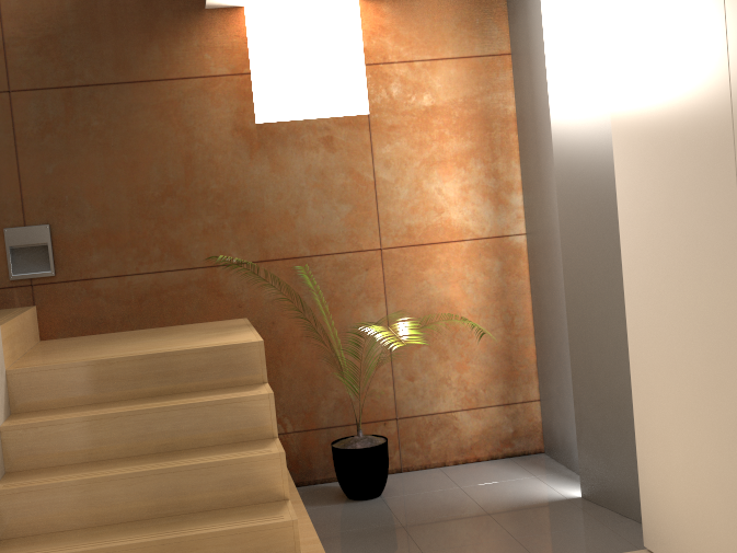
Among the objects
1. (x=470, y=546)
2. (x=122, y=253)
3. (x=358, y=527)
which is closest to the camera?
(x=470, y=546)

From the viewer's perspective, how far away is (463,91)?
205 inches

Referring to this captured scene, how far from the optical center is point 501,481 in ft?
16.2

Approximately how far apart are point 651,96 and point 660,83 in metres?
0.08

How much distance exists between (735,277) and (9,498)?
2550 millimetres

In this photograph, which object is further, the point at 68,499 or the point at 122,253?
the point at 122,253

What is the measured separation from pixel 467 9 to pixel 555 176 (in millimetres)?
1249

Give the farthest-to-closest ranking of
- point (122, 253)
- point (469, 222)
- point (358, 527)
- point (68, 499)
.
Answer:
point (469, 222), point (122, 253), point (358, 527), point (68, 499)

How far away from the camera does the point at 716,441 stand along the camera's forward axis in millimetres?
3181

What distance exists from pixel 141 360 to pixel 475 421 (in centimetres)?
207

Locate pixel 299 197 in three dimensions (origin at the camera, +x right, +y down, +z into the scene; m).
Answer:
(-0.36, -0.41, 5.06)

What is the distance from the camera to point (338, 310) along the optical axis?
16.9ft

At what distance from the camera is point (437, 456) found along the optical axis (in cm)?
529

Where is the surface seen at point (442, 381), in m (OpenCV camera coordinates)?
(0.40, 0.57, 5.27)

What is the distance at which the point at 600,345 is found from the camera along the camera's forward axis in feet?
14.1

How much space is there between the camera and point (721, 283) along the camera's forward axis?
3.05 metres

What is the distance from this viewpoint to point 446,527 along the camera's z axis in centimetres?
432

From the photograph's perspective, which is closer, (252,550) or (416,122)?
(252,550)

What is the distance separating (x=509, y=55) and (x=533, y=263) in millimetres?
1125

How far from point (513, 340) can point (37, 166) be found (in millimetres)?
2656

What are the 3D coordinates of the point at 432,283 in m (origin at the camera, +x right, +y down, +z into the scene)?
(0.34, 0.04, 5.23)

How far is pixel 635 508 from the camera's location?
13.7 ft

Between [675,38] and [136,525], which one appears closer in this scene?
[675,38]
